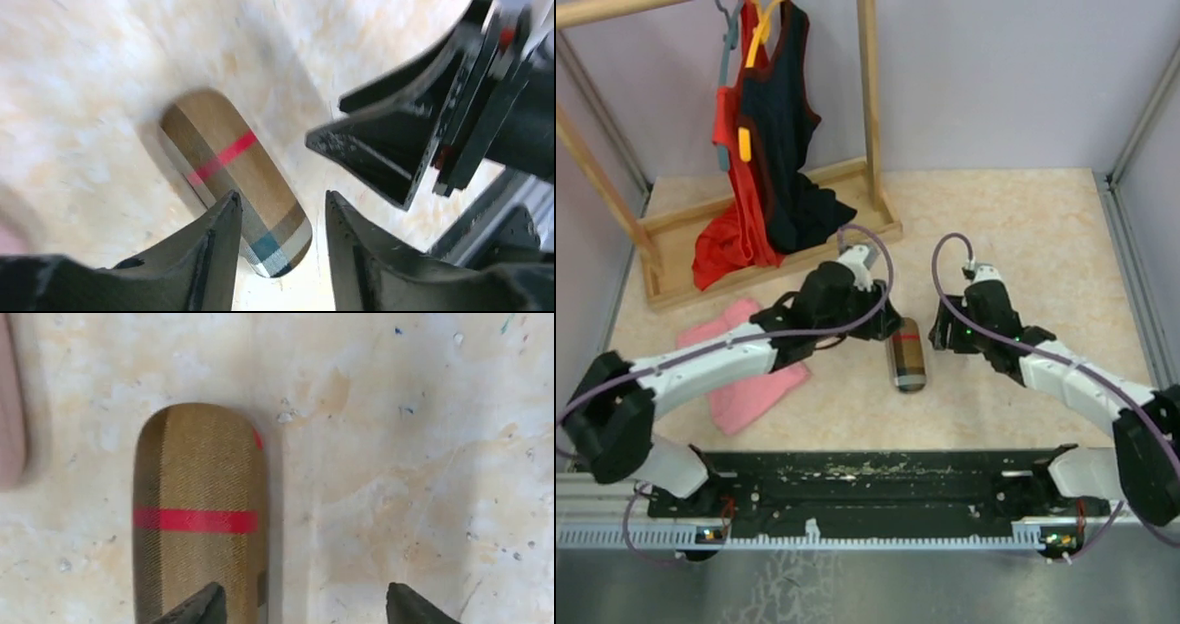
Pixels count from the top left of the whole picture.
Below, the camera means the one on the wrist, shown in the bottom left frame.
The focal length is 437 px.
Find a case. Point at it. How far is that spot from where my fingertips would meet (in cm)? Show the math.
Where the fingertips would meet: at (308, 591), depth ≈ 14.9 cm
Case: at (197, 528), depth ≈ 18.8 cm
Forward = object depth − fingertip depth = 18.8 − 14.9 = 3.9 cm
Right of the fingertips ≈ -4.9 cm
Down from the fingertips ≈ -2.1 cm
Distance = √(forward² + right² + down²) = √(3.9² + (-4.9)² + (-2.1)²) = 6.6 cm
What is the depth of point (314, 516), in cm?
20.9
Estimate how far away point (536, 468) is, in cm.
17.5
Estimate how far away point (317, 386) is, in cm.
20.2
